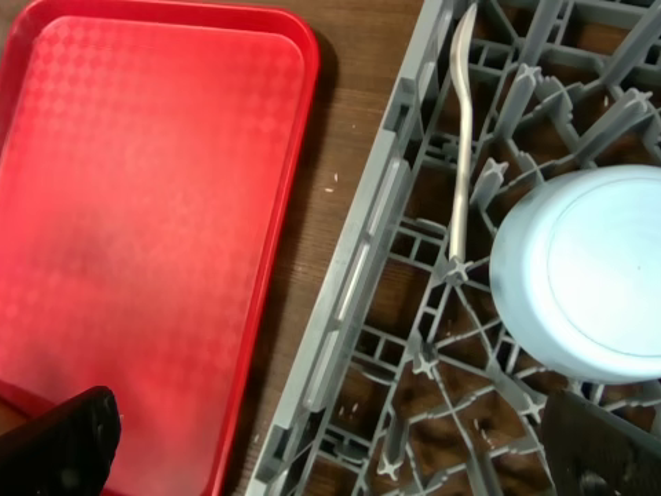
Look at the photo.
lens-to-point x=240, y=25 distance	36 centimeters
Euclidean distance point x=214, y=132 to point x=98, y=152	11 centimeters
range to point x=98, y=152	38 centimeters
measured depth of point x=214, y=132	36 centimeters
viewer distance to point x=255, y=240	34 centimeters
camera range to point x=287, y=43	36 centimeters
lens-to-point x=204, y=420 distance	33 centimeters
